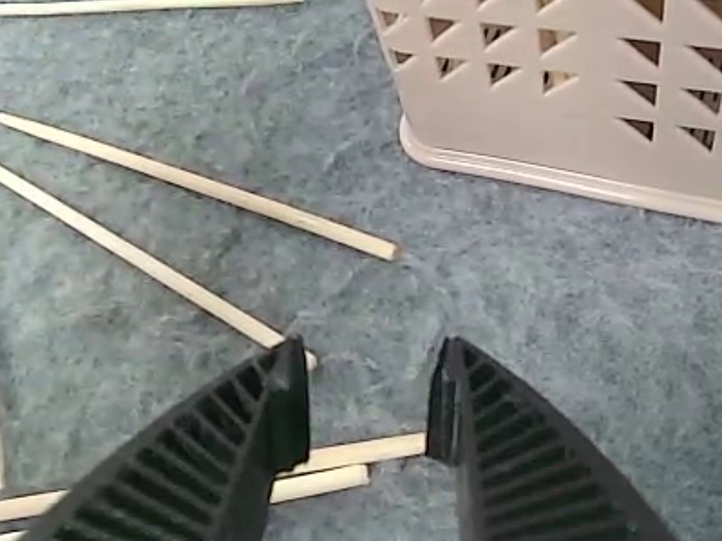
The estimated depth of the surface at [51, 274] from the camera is 11.7 inches.
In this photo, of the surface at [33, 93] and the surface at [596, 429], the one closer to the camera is the surface at [596, 429].
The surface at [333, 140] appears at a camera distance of 11.8 inches.
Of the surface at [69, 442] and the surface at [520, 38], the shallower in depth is the surface at [520, 38].
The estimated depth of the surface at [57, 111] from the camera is 13.6 inches.
